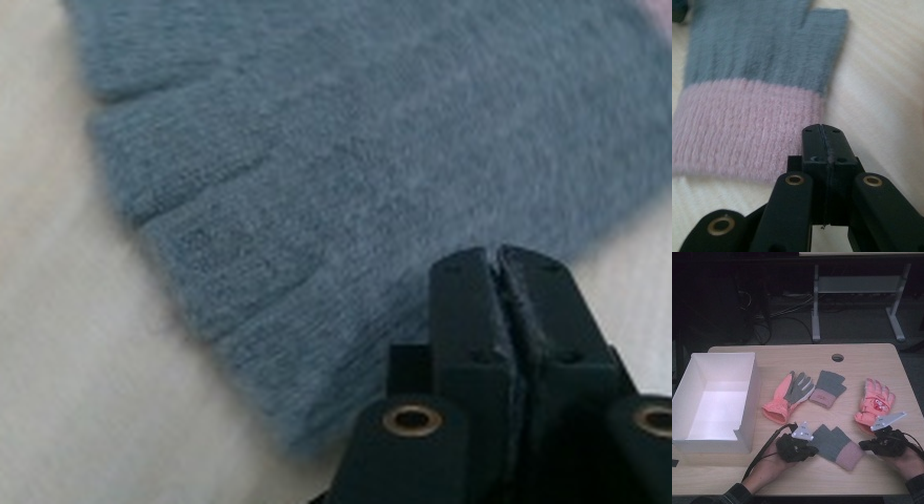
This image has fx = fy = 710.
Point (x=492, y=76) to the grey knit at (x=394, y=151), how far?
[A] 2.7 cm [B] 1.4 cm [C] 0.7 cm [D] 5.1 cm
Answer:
A
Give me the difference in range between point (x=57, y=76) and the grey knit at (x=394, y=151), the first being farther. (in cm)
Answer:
2.5 cm
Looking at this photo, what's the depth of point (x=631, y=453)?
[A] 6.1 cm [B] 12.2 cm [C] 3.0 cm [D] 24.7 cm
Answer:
A
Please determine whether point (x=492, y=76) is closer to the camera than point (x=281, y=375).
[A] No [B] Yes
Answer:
A
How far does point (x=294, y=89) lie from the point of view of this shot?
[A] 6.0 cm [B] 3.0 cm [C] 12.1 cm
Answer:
C
